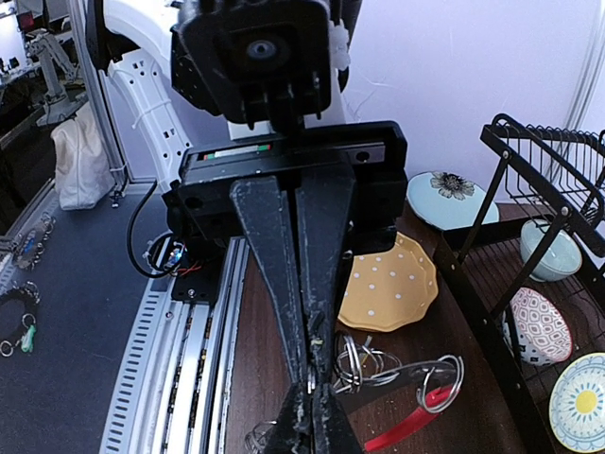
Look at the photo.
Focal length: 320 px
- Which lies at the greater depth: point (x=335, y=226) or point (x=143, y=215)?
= point (x=143, y=215)
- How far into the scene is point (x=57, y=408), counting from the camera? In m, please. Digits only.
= 0.287
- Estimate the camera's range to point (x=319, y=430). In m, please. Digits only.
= 0.066
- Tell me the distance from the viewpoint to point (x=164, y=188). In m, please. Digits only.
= 0.384
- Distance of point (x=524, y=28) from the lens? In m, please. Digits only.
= 0.428
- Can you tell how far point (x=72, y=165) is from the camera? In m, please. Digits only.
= 0.514
